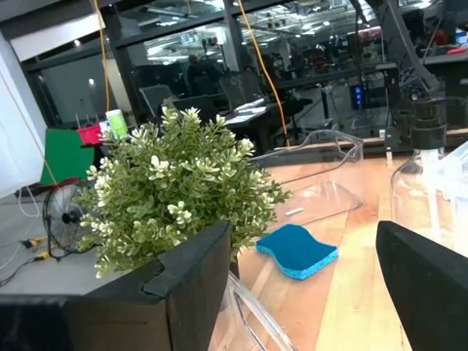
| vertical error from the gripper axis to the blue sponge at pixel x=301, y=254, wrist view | Down: 177mm |
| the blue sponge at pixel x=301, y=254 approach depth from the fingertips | 255mm |
